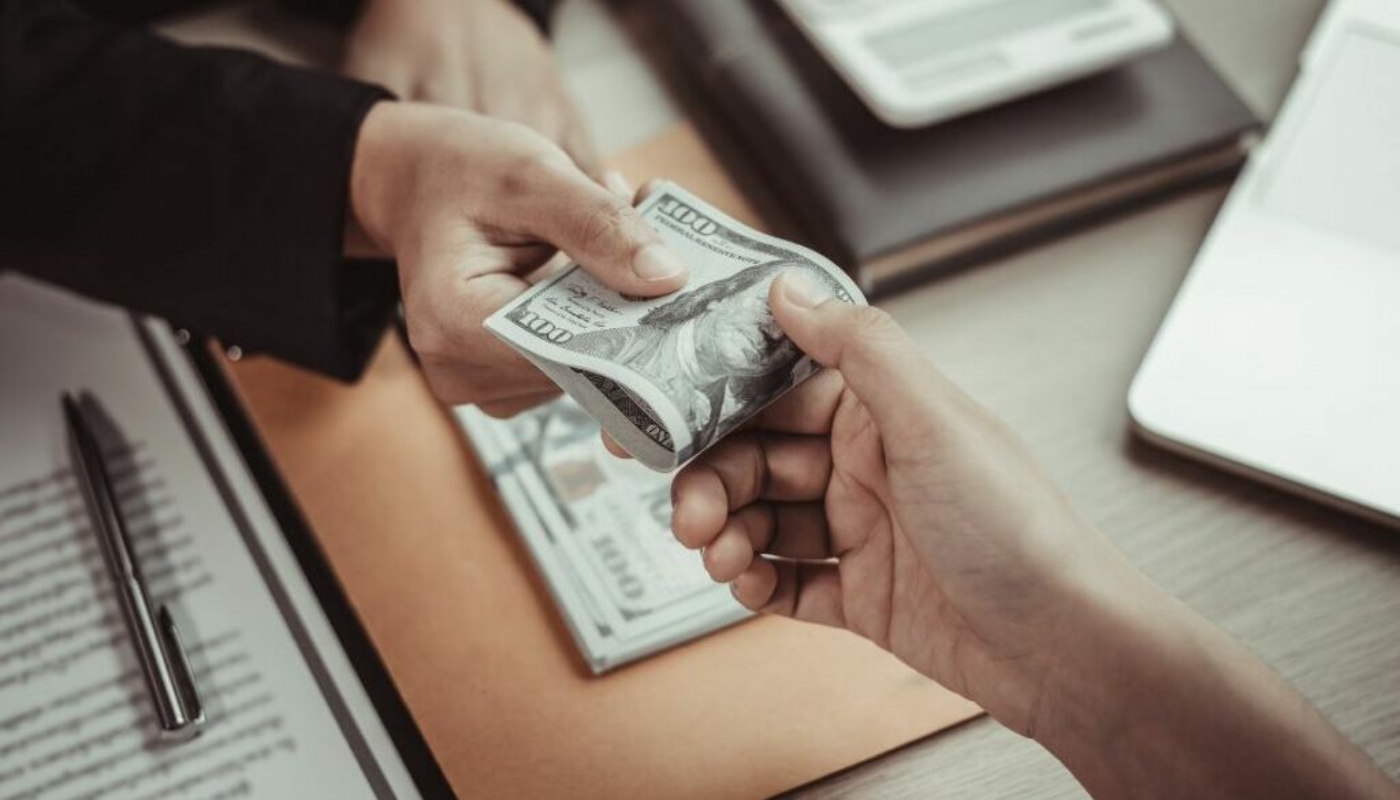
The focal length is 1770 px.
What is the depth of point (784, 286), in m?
0.540
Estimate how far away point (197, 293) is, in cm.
65.0
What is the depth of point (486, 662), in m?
0.585
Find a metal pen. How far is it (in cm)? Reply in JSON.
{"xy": [133, 588], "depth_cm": 58.8}
